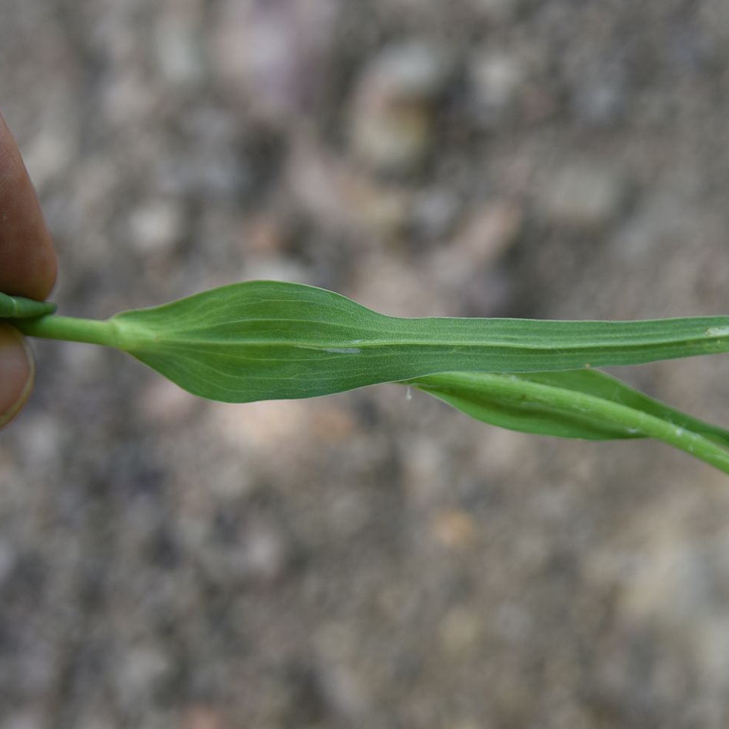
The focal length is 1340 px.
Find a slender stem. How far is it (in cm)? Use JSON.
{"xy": [70, 329], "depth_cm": 19.1}
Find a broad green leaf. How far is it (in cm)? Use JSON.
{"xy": [389, 345], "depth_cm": 18.4}
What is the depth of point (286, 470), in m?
0.271
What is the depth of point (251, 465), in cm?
27.2
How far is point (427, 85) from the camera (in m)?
0.283
